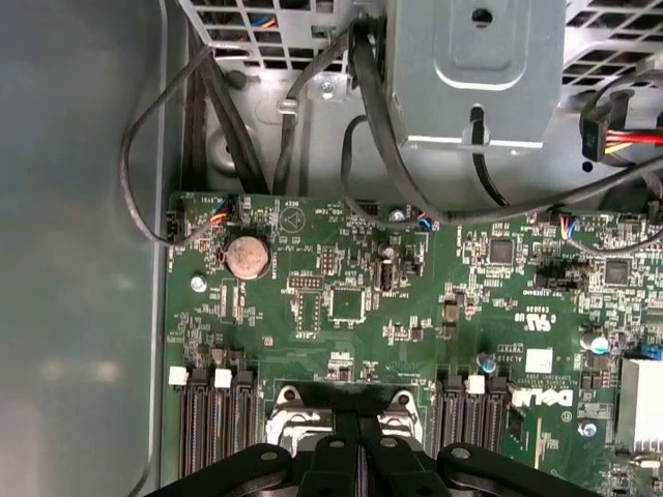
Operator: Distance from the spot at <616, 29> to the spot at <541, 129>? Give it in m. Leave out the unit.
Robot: 0.074
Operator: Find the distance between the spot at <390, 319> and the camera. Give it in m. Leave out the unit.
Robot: 0.200
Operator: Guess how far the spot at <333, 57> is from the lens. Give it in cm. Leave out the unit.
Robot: 17.4
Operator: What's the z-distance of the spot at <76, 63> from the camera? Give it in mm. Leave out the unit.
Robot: 128
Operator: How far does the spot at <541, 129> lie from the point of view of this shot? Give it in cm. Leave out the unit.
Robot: 11.6
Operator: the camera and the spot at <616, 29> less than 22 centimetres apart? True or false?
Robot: true
